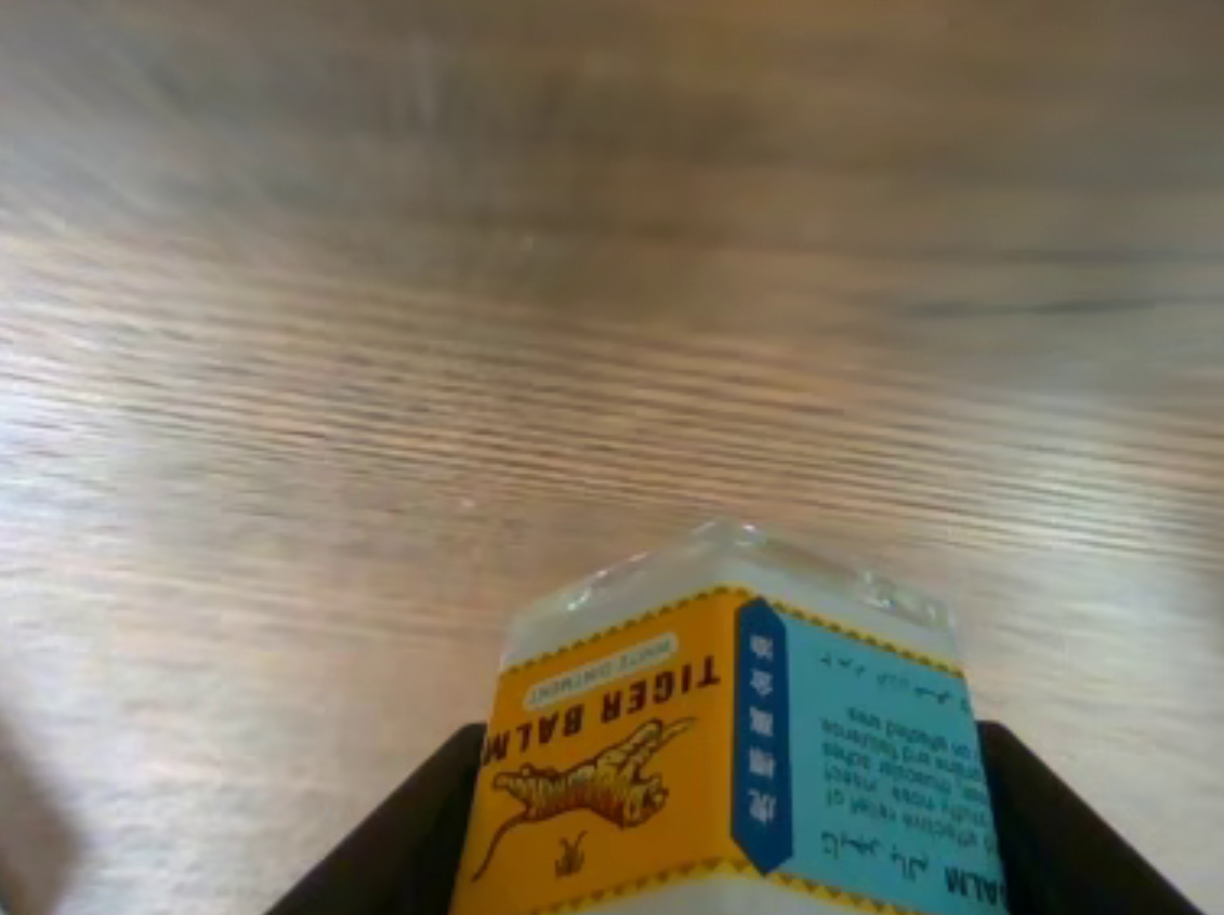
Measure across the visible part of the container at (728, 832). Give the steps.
Actual span ≈ 3.8 cm
Edge pixels: (485, 756), (978, 756)
Apparent span = 978 - 485 = 493 px
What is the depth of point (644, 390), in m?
0.130
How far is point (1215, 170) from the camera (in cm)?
11.5
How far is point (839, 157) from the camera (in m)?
0.114
